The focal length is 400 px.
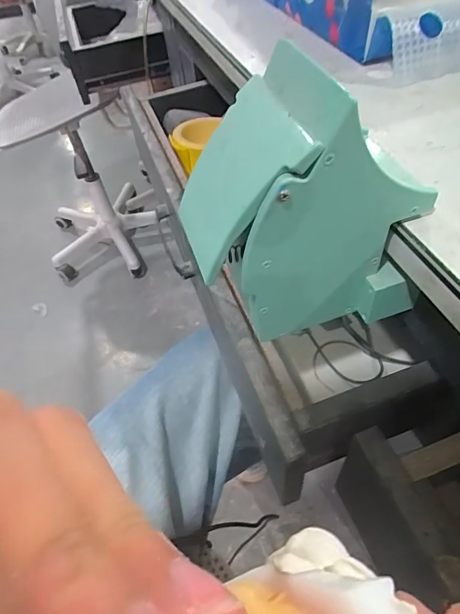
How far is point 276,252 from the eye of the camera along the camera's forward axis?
0.666 ft

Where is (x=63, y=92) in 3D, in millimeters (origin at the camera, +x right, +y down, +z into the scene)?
(-474, -608, 1138)

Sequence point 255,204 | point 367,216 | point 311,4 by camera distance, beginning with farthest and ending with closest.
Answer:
point 311,4
point 367,216
point 255,204

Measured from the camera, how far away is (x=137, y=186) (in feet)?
6.35

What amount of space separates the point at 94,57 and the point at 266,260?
32.37 inches

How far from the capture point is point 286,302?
240 millimetres

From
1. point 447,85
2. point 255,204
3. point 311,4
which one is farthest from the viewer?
point 311,4

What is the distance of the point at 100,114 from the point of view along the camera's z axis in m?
1.36

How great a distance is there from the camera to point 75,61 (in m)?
0.83

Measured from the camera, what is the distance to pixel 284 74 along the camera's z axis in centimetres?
19.2

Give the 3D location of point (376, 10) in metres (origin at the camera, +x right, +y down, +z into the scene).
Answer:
(0.115, -0.233, 0.315)

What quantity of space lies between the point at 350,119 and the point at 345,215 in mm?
51

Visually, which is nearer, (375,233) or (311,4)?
(375,233)

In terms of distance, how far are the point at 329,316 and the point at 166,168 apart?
0.29 meters

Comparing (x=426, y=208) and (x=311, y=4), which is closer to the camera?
(x=426, y=208)

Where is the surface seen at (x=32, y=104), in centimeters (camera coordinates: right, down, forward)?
(-54.5, -55.6, 110.3)

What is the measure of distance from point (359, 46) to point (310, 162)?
246mm

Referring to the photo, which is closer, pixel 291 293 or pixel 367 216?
pixel 367 216

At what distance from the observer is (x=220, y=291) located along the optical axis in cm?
33.4

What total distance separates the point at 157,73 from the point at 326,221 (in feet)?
2.62

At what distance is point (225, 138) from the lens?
21.3 centimetres

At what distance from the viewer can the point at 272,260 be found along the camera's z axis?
20.7 cm

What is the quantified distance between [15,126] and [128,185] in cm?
49.1
